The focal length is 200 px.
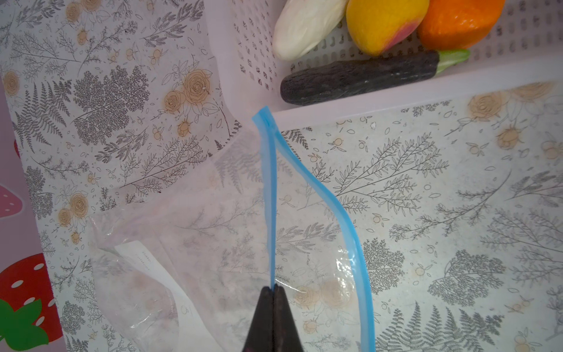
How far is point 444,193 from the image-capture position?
0.710ft

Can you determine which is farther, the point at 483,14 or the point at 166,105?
the point at 166,105

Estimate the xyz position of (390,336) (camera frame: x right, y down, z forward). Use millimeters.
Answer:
(143, 172, 239)

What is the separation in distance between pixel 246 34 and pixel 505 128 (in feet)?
0.888

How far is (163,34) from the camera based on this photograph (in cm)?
27.6

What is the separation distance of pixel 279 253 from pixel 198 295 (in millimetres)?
143

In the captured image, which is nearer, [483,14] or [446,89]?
[446,89]

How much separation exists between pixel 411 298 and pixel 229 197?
25.2 cm

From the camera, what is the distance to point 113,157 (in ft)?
1.019

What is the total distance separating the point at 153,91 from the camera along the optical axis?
11.28 inches

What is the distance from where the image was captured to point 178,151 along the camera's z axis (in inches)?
11.21

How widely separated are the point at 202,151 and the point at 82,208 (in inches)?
9.58

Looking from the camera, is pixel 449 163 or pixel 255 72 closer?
pixel 255 72

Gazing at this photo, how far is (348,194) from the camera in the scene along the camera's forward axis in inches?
9.37

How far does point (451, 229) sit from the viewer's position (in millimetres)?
217

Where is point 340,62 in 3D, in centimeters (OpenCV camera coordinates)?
(6.9, -11.6, 19.9)

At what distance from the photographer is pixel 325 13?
18.8 centimetres

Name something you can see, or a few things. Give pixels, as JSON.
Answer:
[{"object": "light blue zipper", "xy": [269, 198]}, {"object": "clear zip-top bag", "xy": [182, 244]}]
